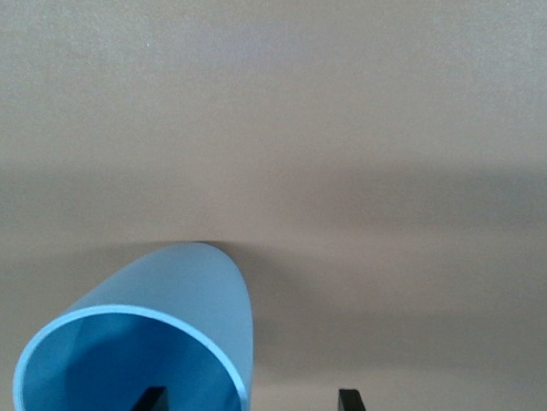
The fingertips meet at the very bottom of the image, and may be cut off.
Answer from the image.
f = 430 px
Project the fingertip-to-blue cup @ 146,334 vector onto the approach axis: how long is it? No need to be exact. around 6 cm
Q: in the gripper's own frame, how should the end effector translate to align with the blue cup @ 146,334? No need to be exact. left: 6 cm, up: 1 cm
